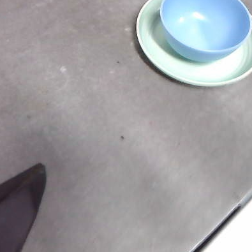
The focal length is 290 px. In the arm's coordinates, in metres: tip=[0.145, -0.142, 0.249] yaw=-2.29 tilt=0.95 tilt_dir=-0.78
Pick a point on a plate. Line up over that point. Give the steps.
Plate: pixel (226, 71)
Where the gripper would land: (136, 247)
Offset right in the picture ≈ 0.131 m
Offset up in the picture ≈ 0.242 m
Picture right, in the arm's axes = (cos(yaw), sin(yaw)) = (cos(-2.29), sin(-2.29)) = (-0.659, -0.752)
Picture up, in the arm's axes = (-sin(yaw), cos(yaw)) = (0.752, -0.659)
Move = offset right × picture right + offset up × picture up = 0.131 × (-0.659, -0.752) + 0.242 × (0.752, -0.659) = (0.096, -0.258) m
New position = tip + move = (0.145, -0.142) + (0.096, -0.258) = (0.241, -0.400) m
Distance to move = √(0.096² + (-0.258)²) = 0.275 m
Lined up before the move (within 0.02 m)? 0.275 ≥ 0.02, so no
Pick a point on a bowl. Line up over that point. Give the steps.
Bowl: pixel (205, 21)
Where the gripper would land: (136, 247)
Offset right in the picture ≈ 0.104 m
Offset up in the picture ≈ 0.338 m
Picture right, in the arm's axes = (cos(yaw), sin(yaw)) = (cos(-2.29), sin(-2.29)) = (-0.659, -0.752)
Picture up, in the arm's axes = (-sin(yaw), cos(yaw)) = (0.752, -0.659)
Move = offset right × picture right + offset up × picture up = 0.104 × (-0.659, -0.752) + 0.338 × (0.752, -0.659) = (0.186, -0.301) m
New position = tip + move = (0.145, -0.142) + (0.186, -0.301) = (0.331, -0.443) m
Distance to move = √(0.186² + (-0.301)²) = 0.354 m
Lined up before the move (within 0.02 m)? 0.354 ≥ 0.02, so no
